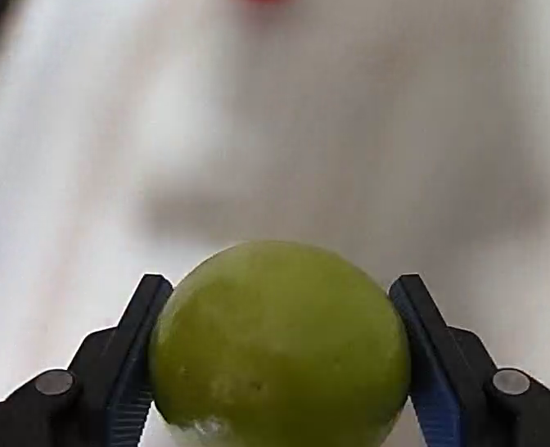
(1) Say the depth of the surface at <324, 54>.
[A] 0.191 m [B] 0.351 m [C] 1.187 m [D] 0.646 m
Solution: [A]
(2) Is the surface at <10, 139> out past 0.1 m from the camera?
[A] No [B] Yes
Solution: [B]
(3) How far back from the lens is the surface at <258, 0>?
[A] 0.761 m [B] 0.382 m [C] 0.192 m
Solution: [C]
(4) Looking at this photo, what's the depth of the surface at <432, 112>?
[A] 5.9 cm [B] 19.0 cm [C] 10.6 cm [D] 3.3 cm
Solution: [B]
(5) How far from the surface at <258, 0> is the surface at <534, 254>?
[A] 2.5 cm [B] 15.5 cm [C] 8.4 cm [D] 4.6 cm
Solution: [B]
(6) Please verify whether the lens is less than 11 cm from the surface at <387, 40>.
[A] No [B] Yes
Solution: [A]
